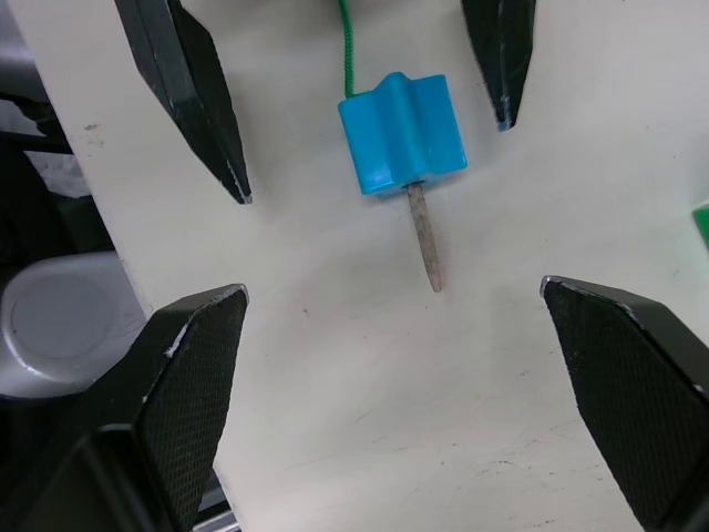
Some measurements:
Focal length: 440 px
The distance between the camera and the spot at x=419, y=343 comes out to 141mm.
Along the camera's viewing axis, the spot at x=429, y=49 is 144mm out.
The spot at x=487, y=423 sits 138mm from the camera.
